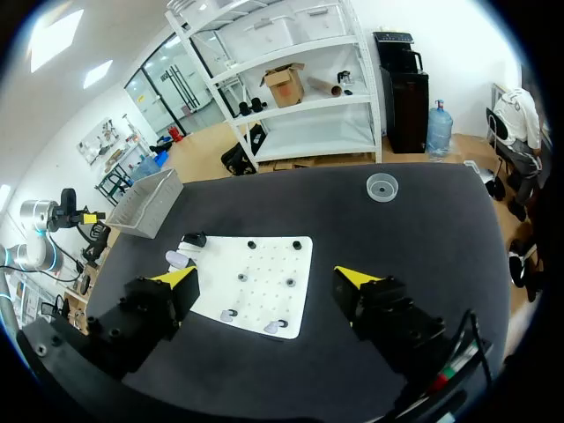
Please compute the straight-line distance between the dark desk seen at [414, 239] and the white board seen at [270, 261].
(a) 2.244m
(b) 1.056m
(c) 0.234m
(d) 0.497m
c
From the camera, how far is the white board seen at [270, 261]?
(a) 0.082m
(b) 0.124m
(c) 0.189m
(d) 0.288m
d
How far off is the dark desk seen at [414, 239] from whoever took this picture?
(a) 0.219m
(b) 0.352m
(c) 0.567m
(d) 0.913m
a
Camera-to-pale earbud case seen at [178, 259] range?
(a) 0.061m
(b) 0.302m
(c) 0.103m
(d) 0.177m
b
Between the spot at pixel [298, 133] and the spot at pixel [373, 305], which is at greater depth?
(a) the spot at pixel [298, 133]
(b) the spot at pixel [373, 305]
a
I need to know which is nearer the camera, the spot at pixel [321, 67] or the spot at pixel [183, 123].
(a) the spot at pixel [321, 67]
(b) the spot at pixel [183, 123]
a
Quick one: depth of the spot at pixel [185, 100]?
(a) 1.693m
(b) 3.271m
b
